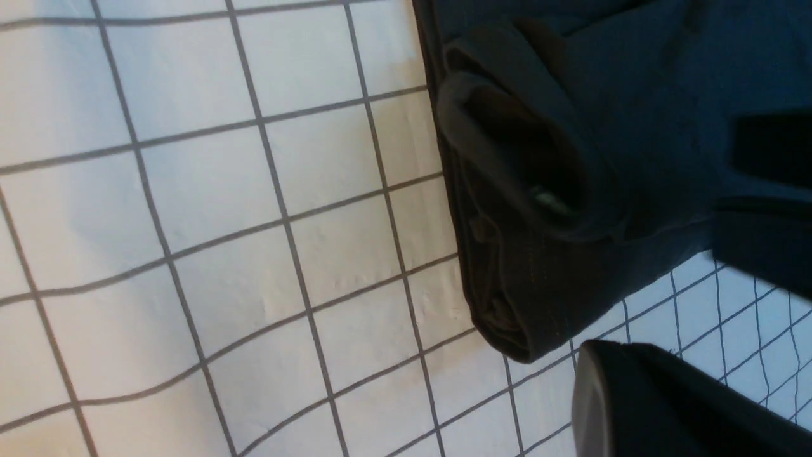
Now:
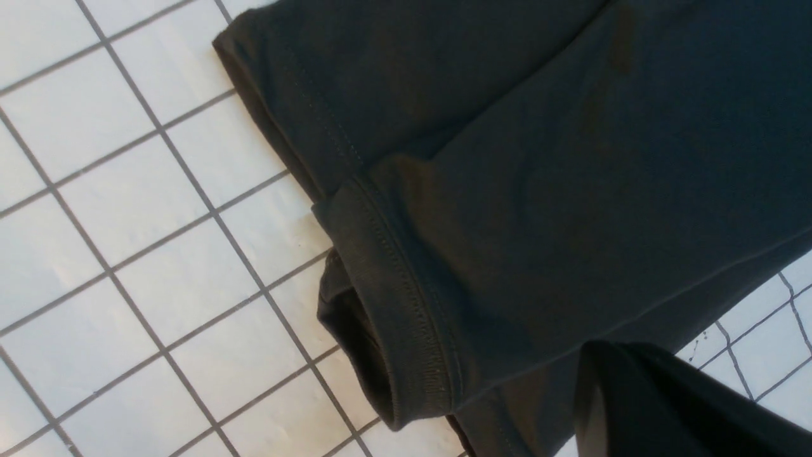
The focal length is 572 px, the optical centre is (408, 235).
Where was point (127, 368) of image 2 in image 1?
[303, 410]
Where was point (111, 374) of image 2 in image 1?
[289, 414]
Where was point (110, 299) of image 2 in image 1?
[309, 340]
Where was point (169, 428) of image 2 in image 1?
out of view
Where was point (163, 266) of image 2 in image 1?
[358, 317]
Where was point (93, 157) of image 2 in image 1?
[334, 203]
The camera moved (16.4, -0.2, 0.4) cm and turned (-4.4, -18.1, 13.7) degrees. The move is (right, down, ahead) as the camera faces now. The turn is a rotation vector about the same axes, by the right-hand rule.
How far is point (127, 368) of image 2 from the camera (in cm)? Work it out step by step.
Same point in image 1: (303, 410)
Lens distortion: small
Corrected for the turn = (303, 410) rotated by (4.4, 18.1, -13.7) degrees = (523, 361)
Shift in x = 523 - 127 = 396 px
Pixels from centre = 523 - 408 = 115 px
Depth = (focal length * move right - pixels from centre * move ahead) / shift = (572 * 16.4 - 115 * 0.4) / 396 = (9380.8 - 46) / 396 = 9334.8 / 396 = 23.6 cm
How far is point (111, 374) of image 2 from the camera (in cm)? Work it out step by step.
Same point in image 1: (289, 414)
Lens distortion: small
Corrected for the turn = (289, 414) rotated by (4.4, 18.1, -13.7) degrees = (510, 367)
Shift in x = 510 - 111 = 399 px
Pixels from centre = 510 - 408 = 102 px
Depth = (focal length * move right - pixels from centre * move ahead) / shift = (572 * 16.4 - 102 * 0.4) / 399 = (9380.8 - 40.8) / 399 = 9340 / 399 = 23.4 cm
